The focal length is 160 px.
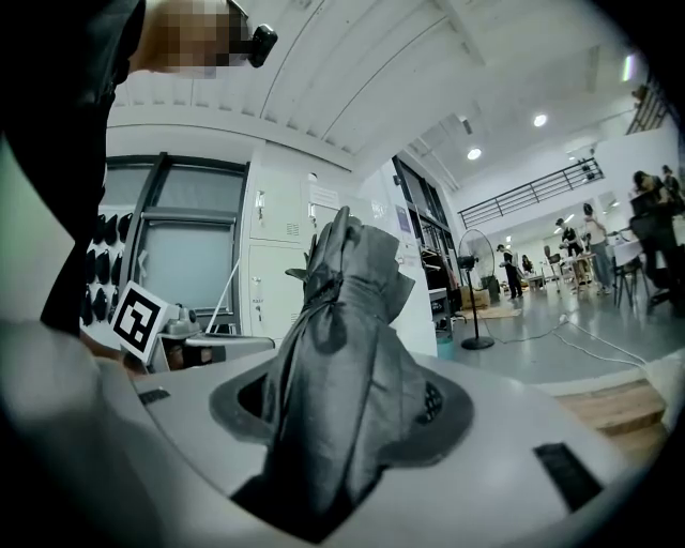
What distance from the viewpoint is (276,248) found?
730mm

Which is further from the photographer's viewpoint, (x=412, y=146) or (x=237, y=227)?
(x=412, y=146)

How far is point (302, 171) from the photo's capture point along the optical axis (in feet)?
5.011

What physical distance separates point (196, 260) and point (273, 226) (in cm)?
93.1

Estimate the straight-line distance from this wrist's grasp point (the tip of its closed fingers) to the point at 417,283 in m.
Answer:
1.320

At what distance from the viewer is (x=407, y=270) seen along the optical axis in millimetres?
1195

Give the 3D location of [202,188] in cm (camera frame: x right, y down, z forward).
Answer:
(-137.0, -80.9, 117.9)

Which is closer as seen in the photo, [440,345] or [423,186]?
[440,345]

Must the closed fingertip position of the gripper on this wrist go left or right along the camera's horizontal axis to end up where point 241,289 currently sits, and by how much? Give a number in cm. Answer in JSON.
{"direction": "left", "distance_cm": 41.4}

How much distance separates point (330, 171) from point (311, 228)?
131.7 cm

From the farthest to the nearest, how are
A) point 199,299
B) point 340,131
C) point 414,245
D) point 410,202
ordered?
point 410,202
point 414,245
point 340,131
point 199,299

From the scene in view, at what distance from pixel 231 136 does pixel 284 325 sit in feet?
5.951

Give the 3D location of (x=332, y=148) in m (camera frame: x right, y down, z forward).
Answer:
(-0.135, -1.542, 1.729)

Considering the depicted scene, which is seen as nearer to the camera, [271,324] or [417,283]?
[271,324]

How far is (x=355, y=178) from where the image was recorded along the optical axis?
79.64 inches

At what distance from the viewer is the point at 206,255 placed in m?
1.116

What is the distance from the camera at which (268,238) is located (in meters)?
0.716

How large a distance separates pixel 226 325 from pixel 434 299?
1.967 m

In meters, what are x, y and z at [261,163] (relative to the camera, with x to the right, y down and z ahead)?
(-0.776, -1.034, 1.275)

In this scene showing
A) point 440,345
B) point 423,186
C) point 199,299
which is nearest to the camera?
point 199,299

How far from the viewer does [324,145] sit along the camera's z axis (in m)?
1.666

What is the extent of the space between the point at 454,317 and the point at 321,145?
348.6 cm

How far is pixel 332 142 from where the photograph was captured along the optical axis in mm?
1701

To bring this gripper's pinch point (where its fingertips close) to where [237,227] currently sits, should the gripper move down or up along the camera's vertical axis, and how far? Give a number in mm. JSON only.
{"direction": "up", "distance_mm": 453}

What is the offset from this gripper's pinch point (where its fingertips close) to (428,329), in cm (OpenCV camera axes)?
(71.2, 42.2, 109.6)

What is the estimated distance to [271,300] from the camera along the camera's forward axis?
664 millimetres

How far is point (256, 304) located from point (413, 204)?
3895mm
